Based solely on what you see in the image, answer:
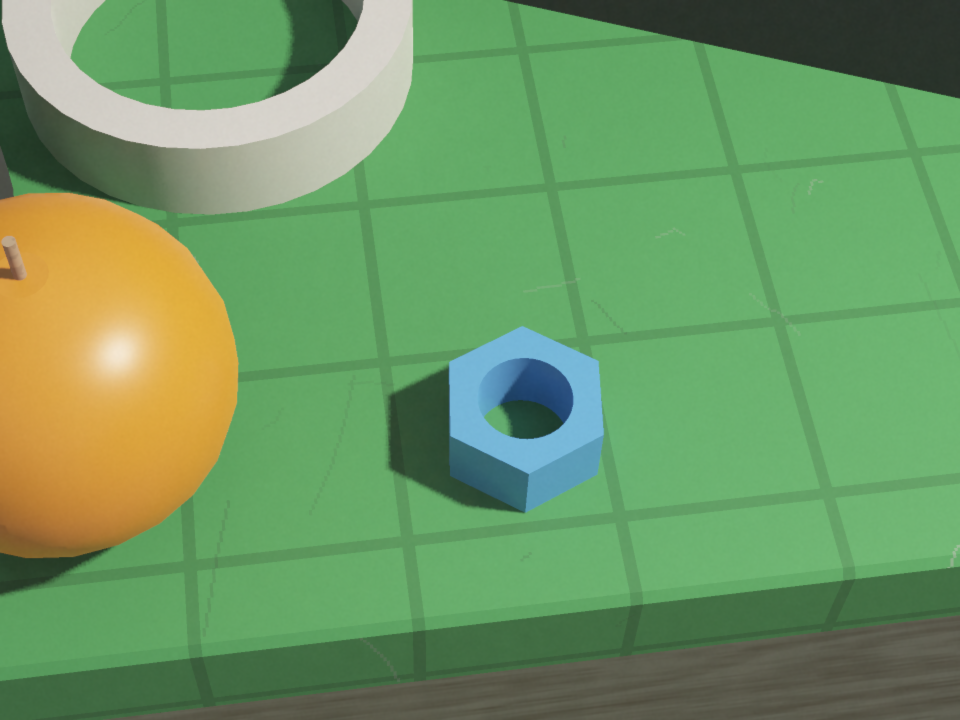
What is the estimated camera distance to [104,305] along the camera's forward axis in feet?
1.033

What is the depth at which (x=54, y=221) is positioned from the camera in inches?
12.78

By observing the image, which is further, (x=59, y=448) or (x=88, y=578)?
(x=88, y=578)

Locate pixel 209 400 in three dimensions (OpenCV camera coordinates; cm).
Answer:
(-5.2, 0.8, 32.9)

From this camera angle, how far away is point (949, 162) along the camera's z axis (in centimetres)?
42.4

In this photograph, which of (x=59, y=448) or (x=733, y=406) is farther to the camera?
(x=733, y=406)

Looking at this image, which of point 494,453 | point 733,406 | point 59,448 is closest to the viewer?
point 59,448

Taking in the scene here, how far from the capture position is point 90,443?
1.024ft

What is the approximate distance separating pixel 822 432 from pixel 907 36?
11.0 centimetres

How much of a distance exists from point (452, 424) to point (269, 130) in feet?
0.282

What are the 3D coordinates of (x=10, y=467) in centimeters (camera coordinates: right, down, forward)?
(-8.5, 2.0, 31.1)

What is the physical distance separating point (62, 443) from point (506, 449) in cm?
9.3

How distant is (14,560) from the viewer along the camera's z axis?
358 mm

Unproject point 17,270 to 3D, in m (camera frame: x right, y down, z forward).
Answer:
(-0.084, -0.016, 0.312)

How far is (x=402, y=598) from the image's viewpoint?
355 mm

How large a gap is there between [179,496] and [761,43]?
0.652 feet

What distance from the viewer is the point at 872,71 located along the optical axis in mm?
436

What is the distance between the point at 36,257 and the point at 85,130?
0.277ft

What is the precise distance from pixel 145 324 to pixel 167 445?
2.3cm

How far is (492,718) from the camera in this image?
1.217 m

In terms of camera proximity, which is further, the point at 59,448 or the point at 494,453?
the point at 494,453

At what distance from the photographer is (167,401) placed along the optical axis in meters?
0.320

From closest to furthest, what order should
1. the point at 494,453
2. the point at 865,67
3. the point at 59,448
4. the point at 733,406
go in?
the point at 59,448 < the point at 494,453 < the point at 733,406 < the point at 865,67
